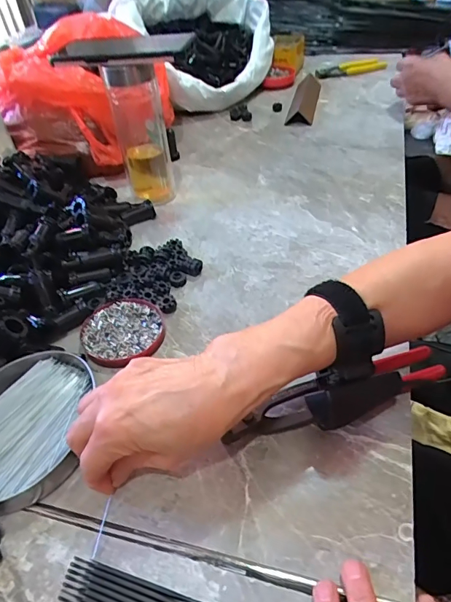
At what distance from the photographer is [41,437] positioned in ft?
1.100

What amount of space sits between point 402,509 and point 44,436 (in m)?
0.278

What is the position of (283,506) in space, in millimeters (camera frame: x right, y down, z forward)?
(41, 148, 294)

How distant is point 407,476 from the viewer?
0.994 feet

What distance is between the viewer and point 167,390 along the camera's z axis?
0.268m

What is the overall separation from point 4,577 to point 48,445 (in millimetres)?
90

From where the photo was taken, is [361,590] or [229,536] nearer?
[361,590]

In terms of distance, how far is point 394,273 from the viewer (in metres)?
0.294

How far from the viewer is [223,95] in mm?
822

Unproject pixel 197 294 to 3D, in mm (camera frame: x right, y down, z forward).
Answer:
(-30, -7, 466)

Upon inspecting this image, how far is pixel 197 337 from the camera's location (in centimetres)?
42.0

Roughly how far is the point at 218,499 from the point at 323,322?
0.493 feet

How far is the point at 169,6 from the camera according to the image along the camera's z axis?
2.936ft

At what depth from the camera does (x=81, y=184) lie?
2.092 ft

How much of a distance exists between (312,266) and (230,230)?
0.127 metres

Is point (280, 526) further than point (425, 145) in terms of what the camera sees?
No

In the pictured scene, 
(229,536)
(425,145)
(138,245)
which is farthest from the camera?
(425,145)

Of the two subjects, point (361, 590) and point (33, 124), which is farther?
point (33, 124)

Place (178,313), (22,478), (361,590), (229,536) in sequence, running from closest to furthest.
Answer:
(361,590)
(229,536)
(22,478)
(178,313)

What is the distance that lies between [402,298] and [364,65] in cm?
88.4

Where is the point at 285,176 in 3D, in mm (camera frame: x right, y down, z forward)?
(91, -187, 648)

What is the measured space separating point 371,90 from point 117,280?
712 mm

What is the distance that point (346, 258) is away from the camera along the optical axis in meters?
0.494
